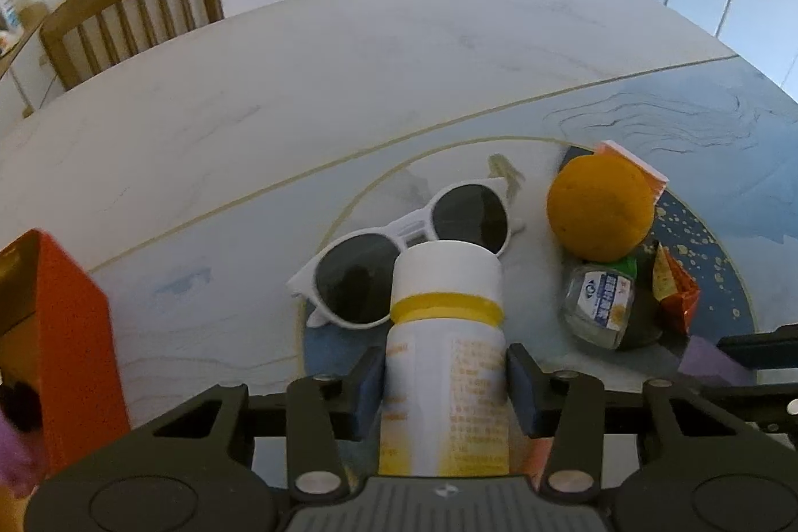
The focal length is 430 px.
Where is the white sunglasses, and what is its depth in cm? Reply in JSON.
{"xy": [359, 278], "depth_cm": 18.9}
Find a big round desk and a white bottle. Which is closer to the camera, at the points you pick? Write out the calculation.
Big round desk: at (346, 60), depth ≈ 32.4 cm
White bottle: at (444, 324), depth ≈ 13.9 cm
Depths: 13.9 < 32.4
Answer: white bottle
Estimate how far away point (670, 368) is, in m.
0.184
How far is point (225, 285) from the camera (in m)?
0.204
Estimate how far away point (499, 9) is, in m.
0.391
